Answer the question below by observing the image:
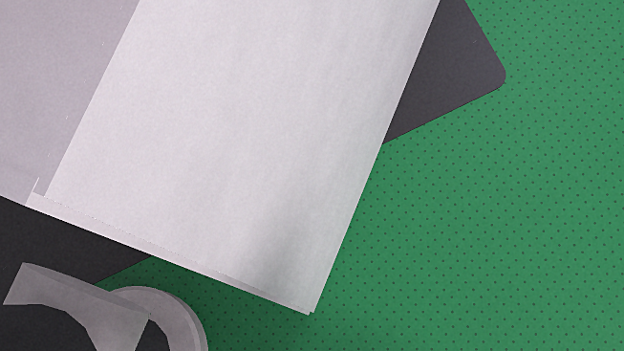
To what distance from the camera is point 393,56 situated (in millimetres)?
642

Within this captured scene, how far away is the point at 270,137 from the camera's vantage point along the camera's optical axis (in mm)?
377

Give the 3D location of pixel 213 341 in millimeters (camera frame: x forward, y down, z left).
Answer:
(748, 161, 95)

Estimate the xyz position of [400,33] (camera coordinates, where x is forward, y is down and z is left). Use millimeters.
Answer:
(636, -118, -74)

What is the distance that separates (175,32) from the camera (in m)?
0.234

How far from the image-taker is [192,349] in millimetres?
714

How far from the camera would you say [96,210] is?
0.228 m

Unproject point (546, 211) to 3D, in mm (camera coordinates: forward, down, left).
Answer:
(736, 35, -225)

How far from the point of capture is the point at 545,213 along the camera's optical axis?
736 millimetres

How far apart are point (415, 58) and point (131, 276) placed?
1.185 feet

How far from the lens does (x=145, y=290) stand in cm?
73.2

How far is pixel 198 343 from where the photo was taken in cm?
71.7

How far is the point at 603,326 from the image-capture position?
0.706 metres

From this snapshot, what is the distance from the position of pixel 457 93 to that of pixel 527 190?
119 mm
